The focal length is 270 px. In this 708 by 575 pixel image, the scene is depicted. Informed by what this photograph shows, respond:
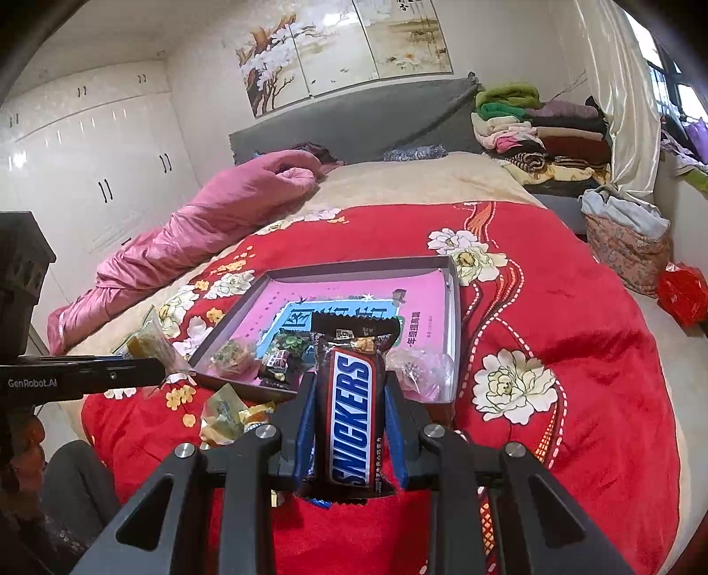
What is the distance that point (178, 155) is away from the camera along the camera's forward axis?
7.122 ft

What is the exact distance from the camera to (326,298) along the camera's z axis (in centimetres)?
38.5

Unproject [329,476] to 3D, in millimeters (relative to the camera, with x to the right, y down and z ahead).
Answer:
(-8, 63, 89)

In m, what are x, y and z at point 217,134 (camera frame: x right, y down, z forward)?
(-1.379, -1.809, 2.130)

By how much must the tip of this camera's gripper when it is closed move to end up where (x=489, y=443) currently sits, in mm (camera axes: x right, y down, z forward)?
(101, 62, 35)

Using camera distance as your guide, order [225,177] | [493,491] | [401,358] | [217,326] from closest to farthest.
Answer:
[493,491]
[401,358]
[217,326]
[225,177]

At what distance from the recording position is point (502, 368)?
0.230 m

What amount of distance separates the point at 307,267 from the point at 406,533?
378mm

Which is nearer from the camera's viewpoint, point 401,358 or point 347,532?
point 347,532

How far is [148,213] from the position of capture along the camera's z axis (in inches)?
76.74

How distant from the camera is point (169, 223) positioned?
0.744 m

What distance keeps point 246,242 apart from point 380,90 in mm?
1836

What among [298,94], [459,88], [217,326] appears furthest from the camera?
[298,94]

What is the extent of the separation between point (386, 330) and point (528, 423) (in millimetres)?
155

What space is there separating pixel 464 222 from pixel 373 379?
19.93 inches

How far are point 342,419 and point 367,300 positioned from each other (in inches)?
10.56

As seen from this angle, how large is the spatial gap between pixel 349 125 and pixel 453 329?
2106 mm

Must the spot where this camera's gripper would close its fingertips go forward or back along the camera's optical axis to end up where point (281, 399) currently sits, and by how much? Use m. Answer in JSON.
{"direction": "forward", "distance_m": 0.107}

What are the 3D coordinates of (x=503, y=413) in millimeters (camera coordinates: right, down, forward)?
(123, 84, 182)

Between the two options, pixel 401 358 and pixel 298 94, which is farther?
pixel 298 94

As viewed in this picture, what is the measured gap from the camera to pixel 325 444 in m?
0.093

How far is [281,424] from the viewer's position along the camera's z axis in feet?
0.274

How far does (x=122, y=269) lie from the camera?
64.2 centimetres

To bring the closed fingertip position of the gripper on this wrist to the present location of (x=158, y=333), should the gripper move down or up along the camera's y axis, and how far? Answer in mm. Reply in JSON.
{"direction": "up", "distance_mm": 20}

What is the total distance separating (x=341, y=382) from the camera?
0.105 m

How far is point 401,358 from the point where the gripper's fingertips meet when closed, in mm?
94
